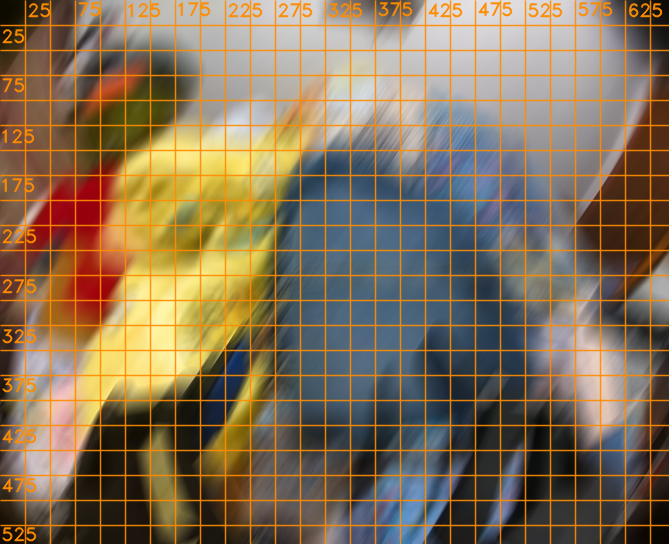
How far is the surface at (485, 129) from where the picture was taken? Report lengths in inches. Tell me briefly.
Around 22.5 inches.

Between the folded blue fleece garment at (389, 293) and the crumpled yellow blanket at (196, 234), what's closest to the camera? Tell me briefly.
The folded blue fleece garment is closer to the camera.

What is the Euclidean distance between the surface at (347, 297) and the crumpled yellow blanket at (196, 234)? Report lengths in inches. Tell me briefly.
7.4 inches

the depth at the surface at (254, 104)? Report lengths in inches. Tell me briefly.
Roughly 44.2 inches.

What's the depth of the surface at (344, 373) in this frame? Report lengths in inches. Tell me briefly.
About 6.3 inches from the camera.

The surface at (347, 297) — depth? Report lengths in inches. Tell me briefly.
Around 7.2 inches.

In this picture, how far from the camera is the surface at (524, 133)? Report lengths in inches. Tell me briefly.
44.3 inches.

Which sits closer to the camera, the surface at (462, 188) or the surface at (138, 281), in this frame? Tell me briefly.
The nearer one is the surface at (138, 281).

